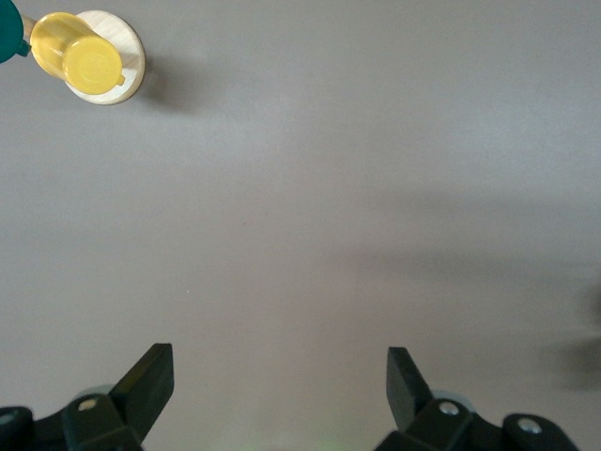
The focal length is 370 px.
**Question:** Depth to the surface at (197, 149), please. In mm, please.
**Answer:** ~571 millimetres

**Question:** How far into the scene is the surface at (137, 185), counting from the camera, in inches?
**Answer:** ~23.1 inches

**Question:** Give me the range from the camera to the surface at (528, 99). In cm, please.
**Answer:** ~53.1 centimetres

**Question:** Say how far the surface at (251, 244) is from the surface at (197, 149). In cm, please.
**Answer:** ~17.2 centimetres

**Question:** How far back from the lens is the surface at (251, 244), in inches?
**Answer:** ~23.5 inches

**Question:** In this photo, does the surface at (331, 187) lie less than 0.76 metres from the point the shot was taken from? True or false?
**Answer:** true

